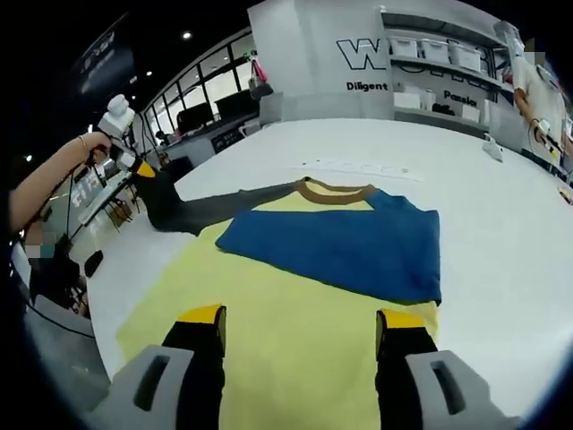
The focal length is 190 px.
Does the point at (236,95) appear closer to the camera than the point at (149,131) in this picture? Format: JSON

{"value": true}

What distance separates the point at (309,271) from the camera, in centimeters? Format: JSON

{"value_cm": 20.2}

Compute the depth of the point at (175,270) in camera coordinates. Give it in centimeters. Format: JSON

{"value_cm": 24.0}

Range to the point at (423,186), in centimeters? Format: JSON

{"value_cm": 28.7}

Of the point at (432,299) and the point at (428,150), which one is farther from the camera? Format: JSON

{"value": "point at (428,150)"}

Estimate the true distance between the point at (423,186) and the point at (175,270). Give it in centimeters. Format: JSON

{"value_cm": 44.2}

